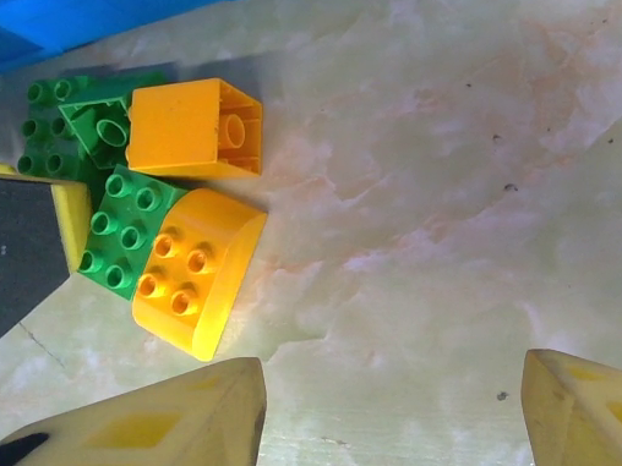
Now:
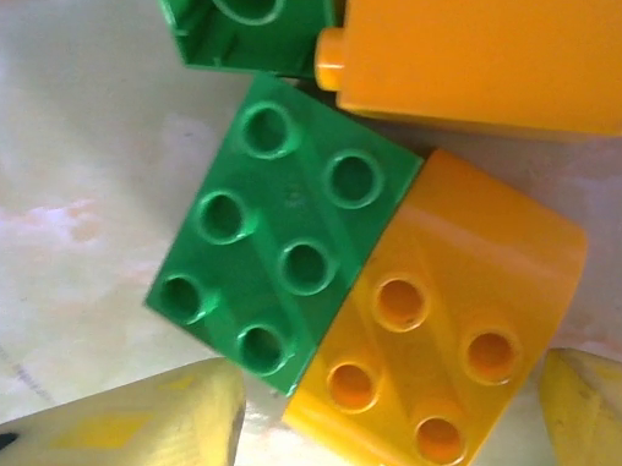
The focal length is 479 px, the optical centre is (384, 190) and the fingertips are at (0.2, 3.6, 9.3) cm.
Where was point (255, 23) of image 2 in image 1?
[119, 145]
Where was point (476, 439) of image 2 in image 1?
[202, 301]
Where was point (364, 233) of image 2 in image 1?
[154, 222]
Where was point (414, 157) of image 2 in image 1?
[172, 188]
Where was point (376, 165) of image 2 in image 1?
[155, 192]
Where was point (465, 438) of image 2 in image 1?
[195, 301]
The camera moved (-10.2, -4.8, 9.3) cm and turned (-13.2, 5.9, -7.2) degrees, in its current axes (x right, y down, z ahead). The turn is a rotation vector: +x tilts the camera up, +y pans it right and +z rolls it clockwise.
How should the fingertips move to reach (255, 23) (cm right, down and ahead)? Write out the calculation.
In image 1: (119, 145)
Lens distortion: small
With the camera's turn undone = (119, 145) rotated by (13.2, -5.9, 7.2) degrees = (48, -20)
Shift in x = 48 − 255 = -207 px
Pixels from centre = 48 − 384 = -336 px
Depth = (focal length × move right − pixels from centre × move ahead) / shift = (479 × (-10.2) − (-336) × 9.3) / (-207) = (-4885.8 − (-3124.8)) / (-207) = -1761 / (-207) = 8.5 cm
Right of the camera = (x − centre x) × depth / focal length = (255 − 384) × 8.5 / 479 = -2.3 cm
Down from the camera = (y − centre y) × depth / focal length = (23 − 190) × 8.5 / 479 = -3.0 cm
Offset = (right, down, depth) − fingertips = (-2.3, -3.0, 8.5) − (0.2, 3.6, 9.3) = (-2.5, -6.6, -0.8) cm
Between the fingers? no
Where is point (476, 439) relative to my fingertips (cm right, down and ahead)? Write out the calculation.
In image 1: (202, 301)
Lens distortion: small
With the camera's turn undone = (202, 301) rotated by (13.2, -5.9, 7.2) degrees = (142, 164)
Shift in x = 142 − 476 = -334 px
Pixels from centre = 142 − 384 = -242 px
Depth = (focal length × move right − pixels from centre × move ahead) / shift = (479 × (-10.2) − (-242) × 9.3) / (-334) = (-4885.8 − (-2250.6)) / (-334) = -2635.2 / (-334) = 7.9 cm
Right of the camera = (x − centre x) × depth / focal length = (476 − 384) × 7.9 / 479 = 1.5 cm
Down from the camera = (y − centre y) × depth / focal length = (439 − 190) × 7.9 / 479 = 4.1 cm
Offset = (right, down, depth) − fingertips = (1.5, 4.1, 7.9) − (0.2, 3.6, 9.3) = (1.3, 0.5, -1.4) cm
Between the fingers? yes
